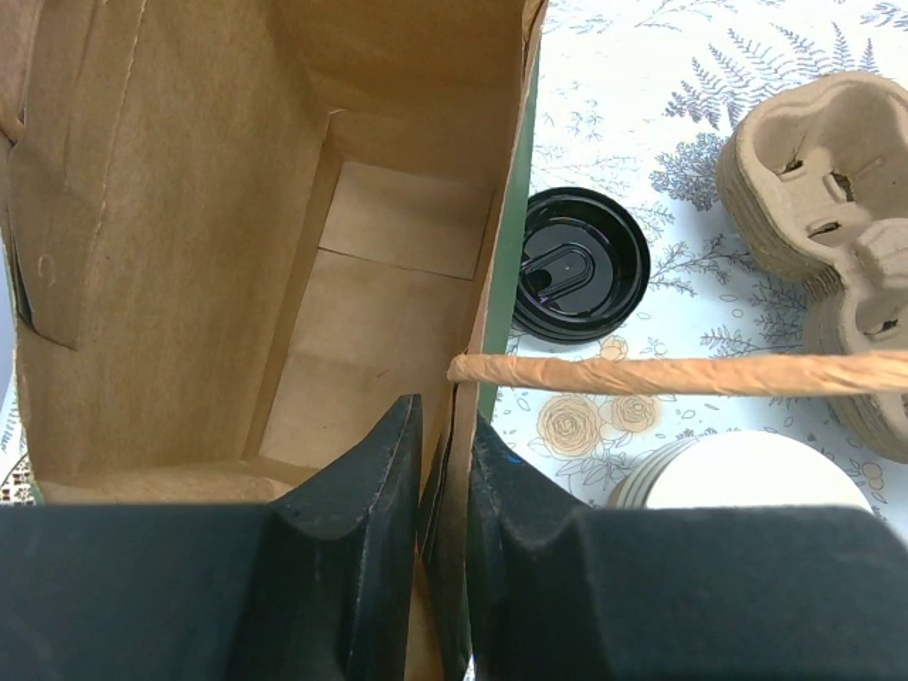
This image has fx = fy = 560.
- the brown paper bag located at <253, 187> left-right relation to gripper: Left
- the black lid located at <585, 266> lateral side relative to the gripper: Right
- forward distance from the fingertips along the gripper's pointing direction to the black lid located at <585, 266>: 173 mm
- end effector to the brown paper bag located at <253, 187> axial: 124 mm
